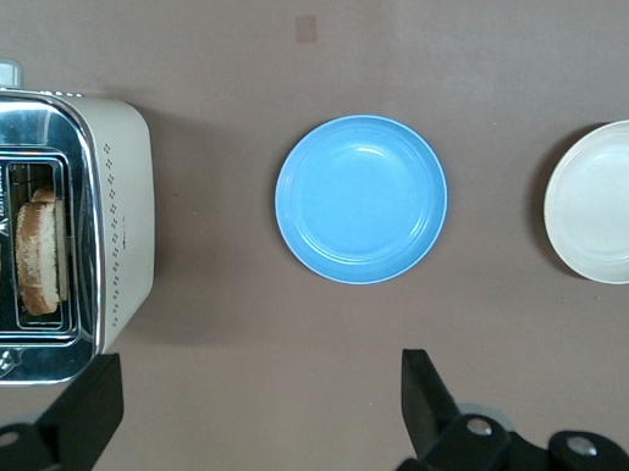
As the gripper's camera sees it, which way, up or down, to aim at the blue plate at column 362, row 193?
Up

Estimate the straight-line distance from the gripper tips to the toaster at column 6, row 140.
Roughly 12.1 in

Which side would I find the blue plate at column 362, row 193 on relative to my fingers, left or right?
Right

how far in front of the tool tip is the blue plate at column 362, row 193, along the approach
Roughly 15.6 in

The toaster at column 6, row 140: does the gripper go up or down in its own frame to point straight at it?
Up

